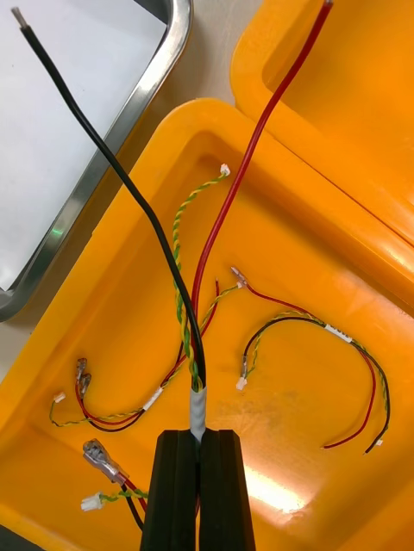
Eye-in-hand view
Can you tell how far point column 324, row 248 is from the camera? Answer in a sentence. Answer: Point column 324, row 248 lies at roughly 24.3 cm from the camera.
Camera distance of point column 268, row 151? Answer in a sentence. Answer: The camera sees point column 268, row 151 at a depth of 16.8 cm.
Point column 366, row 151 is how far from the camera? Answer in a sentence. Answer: The estimated depth of point column 366, row 151 from the camera is 22.7 cm.
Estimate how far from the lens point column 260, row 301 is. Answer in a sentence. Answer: Point column 260, row 301 sits 25.5 cm from the camera.
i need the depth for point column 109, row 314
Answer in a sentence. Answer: The range from the camera to point column 109, row 314 is 26.4 cm.
